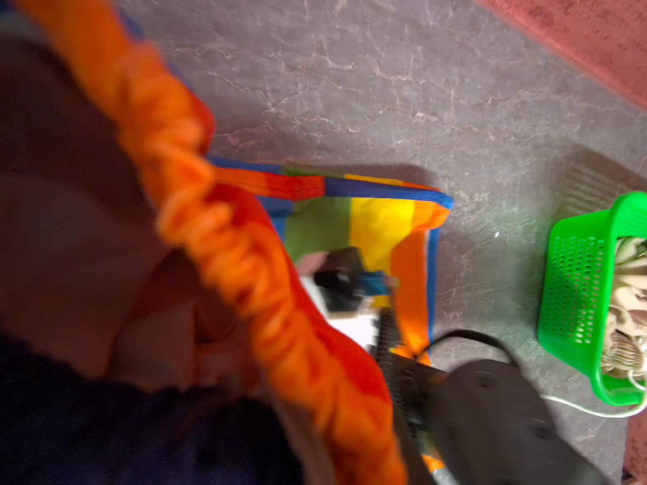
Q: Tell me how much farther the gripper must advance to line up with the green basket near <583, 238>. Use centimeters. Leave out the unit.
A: 28
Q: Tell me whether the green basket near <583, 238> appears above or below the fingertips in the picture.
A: Above.
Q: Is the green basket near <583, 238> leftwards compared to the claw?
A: No.
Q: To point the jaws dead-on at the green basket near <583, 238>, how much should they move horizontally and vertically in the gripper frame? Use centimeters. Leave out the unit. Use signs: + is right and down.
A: (33, 8)
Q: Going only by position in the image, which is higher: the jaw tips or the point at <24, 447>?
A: The jaw tips.
